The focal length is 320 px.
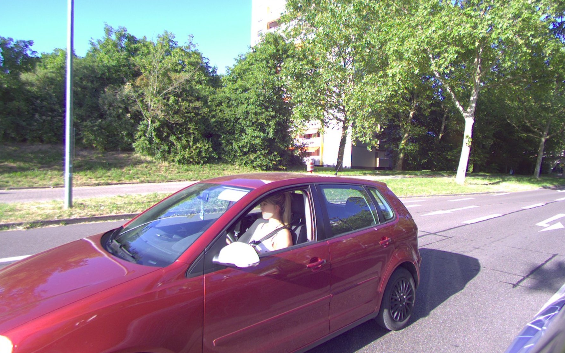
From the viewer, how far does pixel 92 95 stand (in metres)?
20.7

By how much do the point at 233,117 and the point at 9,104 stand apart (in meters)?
12.2

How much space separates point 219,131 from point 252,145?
2.48 m

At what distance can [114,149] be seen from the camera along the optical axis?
19054mm

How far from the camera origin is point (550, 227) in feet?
27.5

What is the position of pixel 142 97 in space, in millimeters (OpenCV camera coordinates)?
(-9146, -4997, 20558)

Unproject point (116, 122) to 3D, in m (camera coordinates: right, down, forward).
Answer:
(-10.11, -3.16, 19.21)

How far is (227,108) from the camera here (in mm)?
22395

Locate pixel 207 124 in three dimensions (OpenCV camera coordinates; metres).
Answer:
(-5.19, -3.49, 21.76)

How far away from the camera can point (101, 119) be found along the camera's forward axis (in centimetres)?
1936

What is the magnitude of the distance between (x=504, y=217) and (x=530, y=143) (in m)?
56.1

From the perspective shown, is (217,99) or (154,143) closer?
(154,143)

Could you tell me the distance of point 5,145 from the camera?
16.8 metres

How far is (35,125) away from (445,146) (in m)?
42.0

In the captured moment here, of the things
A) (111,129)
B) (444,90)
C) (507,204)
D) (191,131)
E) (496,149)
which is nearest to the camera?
(507,204)

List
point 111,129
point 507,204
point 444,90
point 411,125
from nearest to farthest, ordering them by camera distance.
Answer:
point 507,204 < point 111,129 < point 444,90 < point 411,125

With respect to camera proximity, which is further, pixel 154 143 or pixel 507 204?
pixel 154 143

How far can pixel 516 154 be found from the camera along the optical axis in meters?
48.5

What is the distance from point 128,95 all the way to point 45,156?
5.93 meters

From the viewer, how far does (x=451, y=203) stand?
13513 mm

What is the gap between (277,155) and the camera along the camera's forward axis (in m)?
23.0

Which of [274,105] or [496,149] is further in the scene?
[496,149]

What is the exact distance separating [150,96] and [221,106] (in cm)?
477
